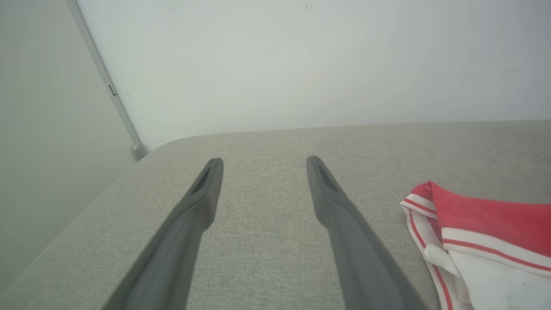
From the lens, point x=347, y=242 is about 6cm away.
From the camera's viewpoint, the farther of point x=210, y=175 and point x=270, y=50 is point x=270, y=50.
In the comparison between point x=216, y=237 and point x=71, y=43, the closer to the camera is point x=216, y=237.
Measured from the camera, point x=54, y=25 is 52cm away.
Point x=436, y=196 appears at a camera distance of 19cm.
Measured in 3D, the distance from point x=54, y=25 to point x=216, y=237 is 74cm.
